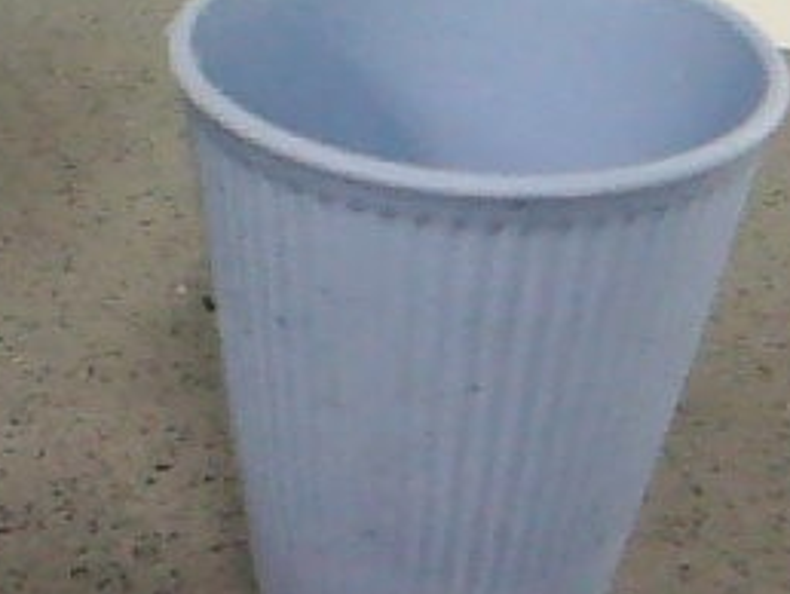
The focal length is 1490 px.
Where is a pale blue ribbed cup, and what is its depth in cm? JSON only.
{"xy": [378, 99], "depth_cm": 23.6}
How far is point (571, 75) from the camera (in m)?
0.23
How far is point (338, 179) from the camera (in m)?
0.17
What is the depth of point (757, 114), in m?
0.19
